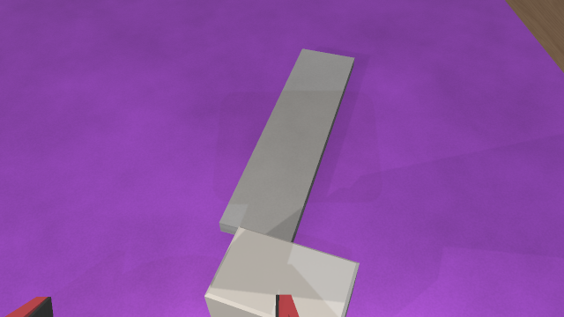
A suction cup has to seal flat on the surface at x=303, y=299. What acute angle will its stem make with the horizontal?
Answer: roughly 90°
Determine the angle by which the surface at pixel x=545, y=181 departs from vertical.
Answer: roughly 90°
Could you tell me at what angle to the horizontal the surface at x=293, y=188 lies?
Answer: roughly 0°
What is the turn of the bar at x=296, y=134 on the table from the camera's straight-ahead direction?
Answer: roughly 18°
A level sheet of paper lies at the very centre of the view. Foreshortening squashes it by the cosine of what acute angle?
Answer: roughly 41°
